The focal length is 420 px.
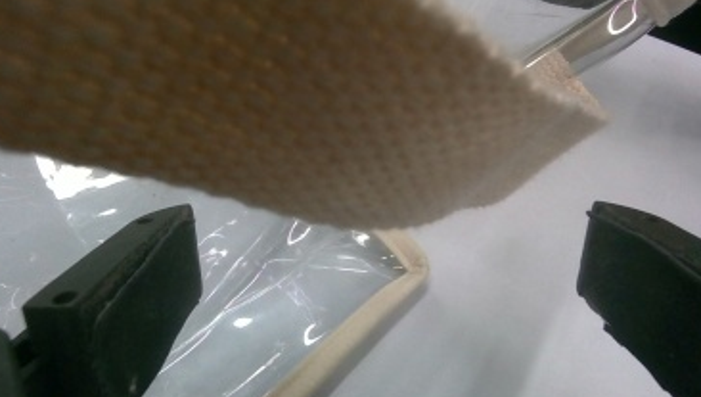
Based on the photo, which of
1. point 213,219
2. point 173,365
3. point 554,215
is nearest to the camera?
point 173,365

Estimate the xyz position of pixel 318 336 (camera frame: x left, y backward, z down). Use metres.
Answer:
(0.012, -0.155, 0.051)

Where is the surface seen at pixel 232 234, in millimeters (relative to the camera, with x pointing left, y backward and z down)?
(52, -182, 16)

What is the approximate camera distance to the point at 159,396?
0.13m

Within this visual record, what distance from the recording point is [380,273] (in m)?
0.18

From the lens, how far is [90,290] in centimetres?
6.0

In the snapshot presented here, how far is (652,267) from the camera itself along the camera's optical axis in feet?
0.23

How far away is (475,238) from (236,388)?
132 millimetres

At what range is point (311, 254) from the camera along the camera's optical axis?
0.590 ft

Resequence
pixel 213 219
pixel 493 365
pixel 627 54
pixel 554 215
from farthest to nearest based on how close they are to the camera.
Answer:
pixel 627 54
pixel 554 215
pixel 213 219
pixel 493 365

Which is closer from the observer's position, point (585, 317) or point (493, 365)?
point (493, 365)

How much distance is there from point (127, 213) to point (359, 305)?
0.11 metres

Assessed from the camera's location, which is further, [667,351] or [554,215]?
[554,215]

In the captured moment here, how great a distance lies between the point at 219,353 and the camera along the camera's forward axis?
14.5cm

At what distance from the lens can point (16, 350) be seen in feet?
0.19

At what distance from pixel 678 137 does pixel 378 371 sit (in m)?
0.33

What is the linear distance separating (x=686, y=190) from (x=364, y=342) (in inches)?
10.15

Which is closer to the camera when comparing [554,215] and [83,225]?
[83,225]

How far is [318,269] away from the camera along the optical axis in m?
0.18

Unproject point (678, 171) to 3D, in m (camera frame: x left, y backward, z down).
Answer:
(-0.232, -0.294, -0.019)

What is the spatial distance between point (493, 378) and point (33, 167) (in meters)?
0.22

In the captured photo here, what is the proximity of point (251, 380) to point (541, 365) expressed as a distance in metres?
0.11

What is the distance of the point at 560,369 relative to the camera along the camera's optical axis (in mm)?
167
